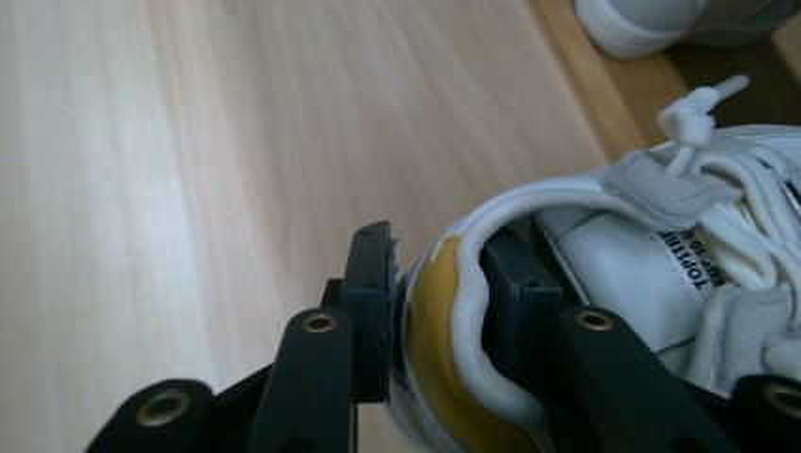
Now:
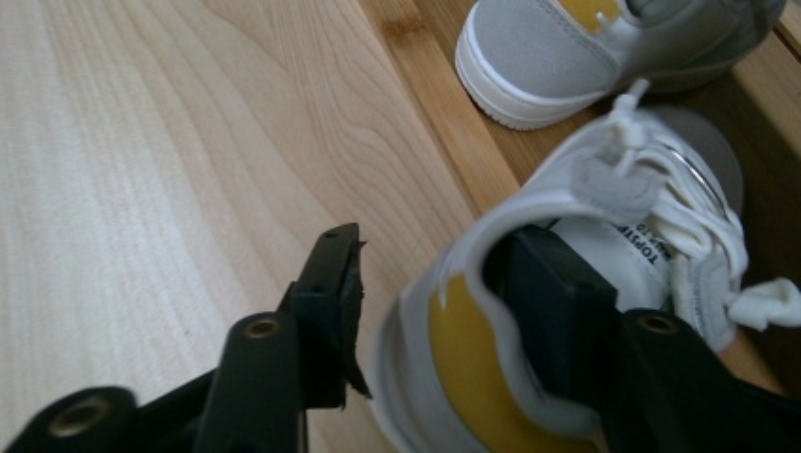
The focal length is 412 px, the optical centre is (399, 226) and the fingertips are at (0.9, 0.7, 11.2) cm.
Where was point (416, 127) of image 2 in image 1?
[543, 48]
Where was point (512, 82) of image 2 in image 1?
[619, 9]
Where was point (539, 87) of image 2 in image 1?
[639, 16]
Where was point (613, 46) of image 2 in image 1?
out of view
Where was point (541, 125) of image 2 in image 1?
[632, 53]
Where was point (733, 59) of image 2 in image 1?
[773, 25]
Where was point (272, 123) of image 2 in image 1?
[452, 35]
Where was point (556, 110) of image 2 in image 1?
[646, 42]
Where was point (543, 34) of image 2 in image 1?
out of view
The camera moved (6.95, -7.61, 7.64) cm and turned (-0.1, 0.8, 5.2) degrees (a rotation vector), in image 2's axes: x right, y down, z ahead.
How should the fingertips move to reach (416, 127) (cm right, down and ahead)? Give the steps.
Same point in image 1: (543, 48)
Lens distortion: small
Without the rotation = (543, 48) rotated by (0.1, -0.8, -5.2) degrees = (520, 36)
Disparity in x = 520 - 416 = 104 px
Pixels from centre = 520 - 399 = 121 px
Depth = (focal length * move right - pixels from centre * move ahead) / disparity = (412 * 6.95 - 121 * 7.64) / 104 = (2863.4 - 924.44) / 104 = 1938.96 / 104 = 18.6 cm
Right of the camera = (x - centre x) * depth / focal length = (416 - 399) * 18.6 / 412 = 0.8 cm
Down from the camera = (y - centre y) * depth / focal length = (127 - 226) * 18.6 / 412 = -4.5 cm
Offset = (right, down, depth) - fingertips = (0.8, -4.5, 18.6) - (0.9, 0.7, 11.2) = (-0.1, -5.2, 7.4) cm
Between the fingers? no
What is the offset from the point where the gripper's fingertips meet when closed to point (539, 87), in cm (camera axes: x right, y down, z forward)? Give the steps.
Same point in image 1: (639, 16)
Lens distortion: small
Without the rotation = (639, 16) rotated by (0.1, -0.8, -5.2) degrees = (612, -4)
Disparity in y = -4 - 87 = -91 px
Pixels from centre = -4 - 226 = -230 px
Depth = (focal length * move down - pixels from centre * move ahead) / disparity = (412 * (-7.61) - (-230) * 7.64) / (-91) = (-3135.32 - (-1757.2)) / (-91) = -1378.12 / (-91) = 15.1 cm
Right of the camera = (x - centre x) * depth / focal length = (539 - 399) * 15.1 / 412 = 5.1 cm
Down from the camera = (y - centre y) * depth / focal length = (87 - 226) * 15.1 / 412 = -5.1 cm
Offset = (right, down, depth) - fingertips = (5.1, -5.1, 15.1) - (0.9, 0.7, 11.2) = (4.2, -5.8, 3.9) cm
Between the fingers? no
